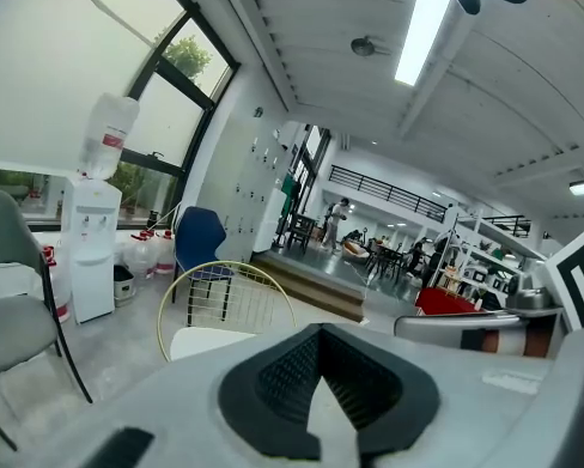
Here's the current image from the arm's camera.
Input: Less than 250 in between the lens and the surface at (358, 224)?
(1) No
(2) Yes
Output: (2) Yes
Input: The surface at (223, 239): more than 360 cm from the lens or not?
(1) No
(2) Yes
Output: (1) No
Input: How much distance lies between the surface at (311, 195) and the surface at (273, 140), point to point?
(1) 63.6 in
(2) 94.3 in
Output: (2) 94.3 in
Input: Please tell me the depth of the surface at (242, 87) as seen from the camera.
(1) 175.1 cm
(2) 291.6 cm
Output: (1) 175.1 cm
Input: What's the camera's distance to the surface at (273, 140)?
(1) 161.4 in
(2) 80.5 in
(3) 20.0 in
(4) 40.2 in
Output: (2) 80.5 in
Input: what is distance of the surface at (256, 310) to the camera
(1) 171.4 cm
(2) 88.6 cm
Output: (1) 171.4 cm
